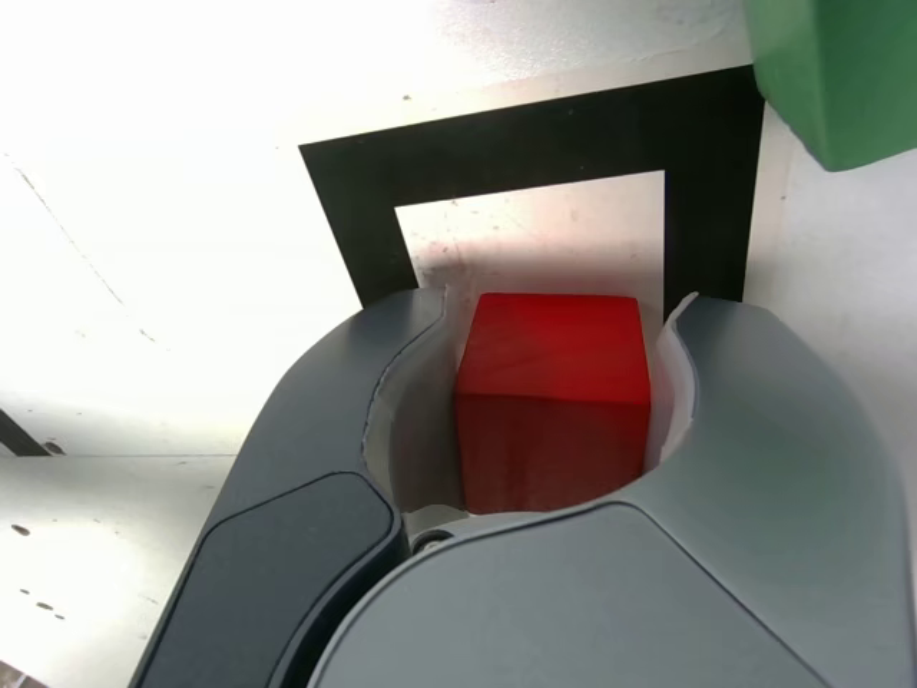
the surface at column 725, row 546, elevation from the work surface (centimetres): 8.5
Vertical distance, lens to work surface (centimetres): 11.9
